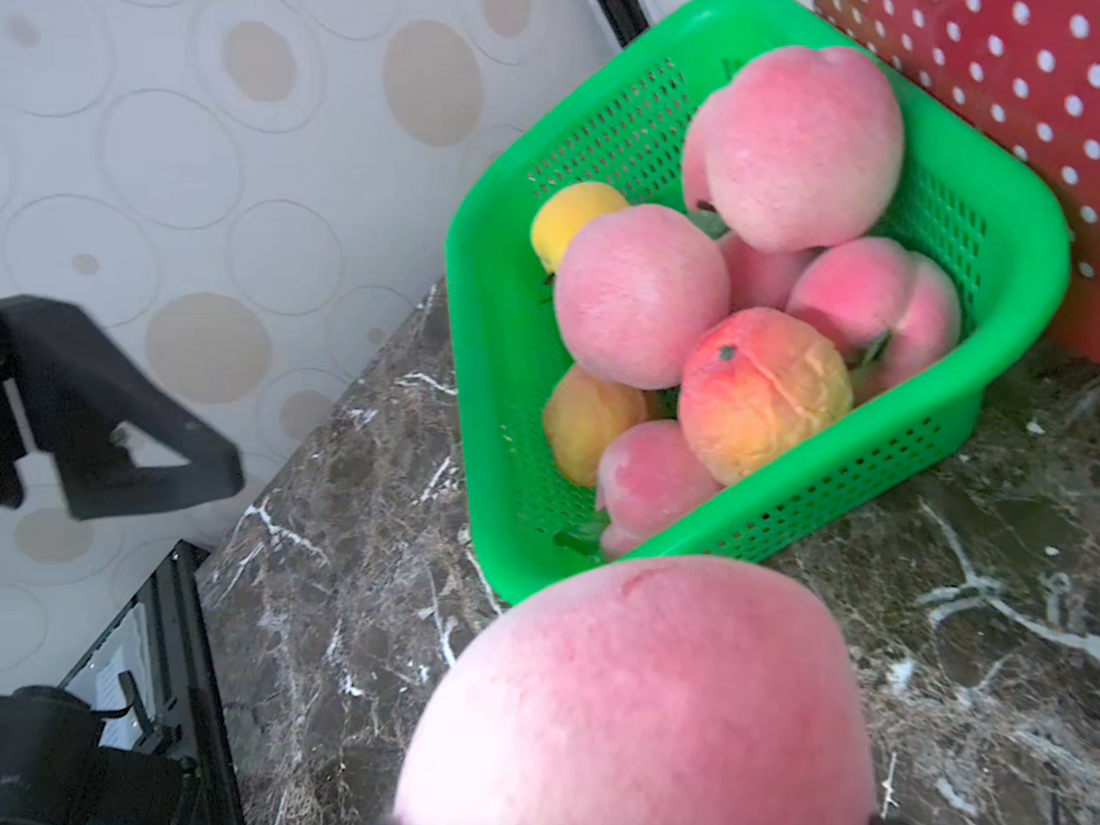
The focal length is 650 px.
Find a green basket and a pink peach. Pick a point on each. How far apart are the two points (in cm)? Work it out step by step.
Green basket: pixel (977, 213), depth: about 25.8 cm
Pink peach: pixel (643, 286), depth: about 27.8 cm
Difference in the image plane: about 13.5 cm
Depth difference = 27.8 - 25.8 = 2.0 cm
Total distance = sqrt(difference in the image plane^2 + depth difference^2) = sqrt(13.5^2 + 2.0^2) = 13.6 cm
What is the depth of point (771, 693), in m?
0.087
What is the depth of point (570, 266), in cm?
29.4
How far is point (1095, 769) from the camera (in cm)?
22.9
